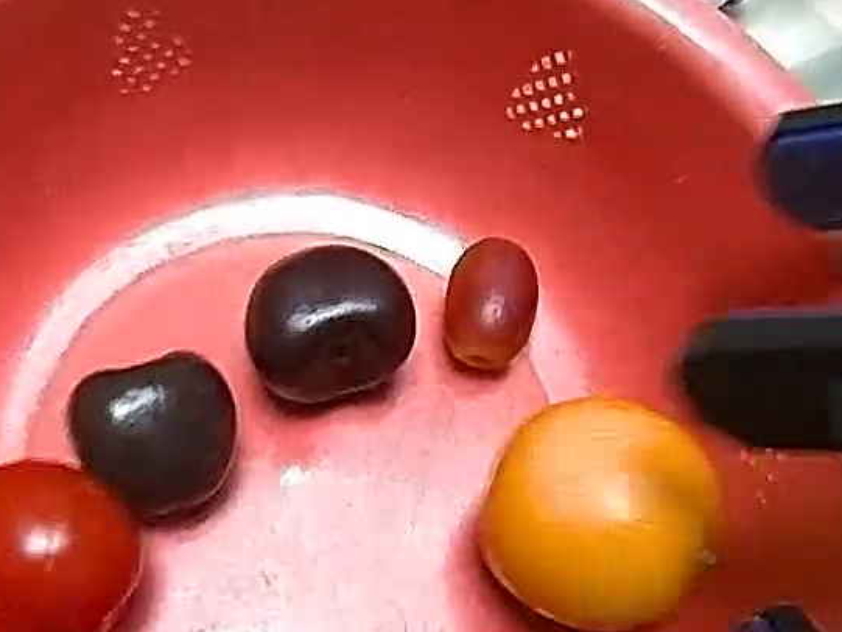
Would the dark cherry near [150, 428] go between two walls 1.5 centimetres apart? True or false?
false

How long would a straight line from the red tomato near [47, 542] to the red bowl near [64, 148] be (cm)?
7.9

